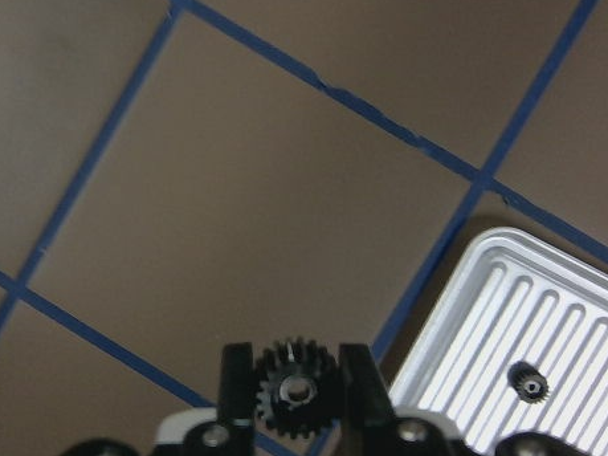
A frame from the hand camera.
From the current fingertip position, the black gear located at column 296, row 370 is reached by moving 0.001 meters left, 0.011 meters up and 0.013 meters back.
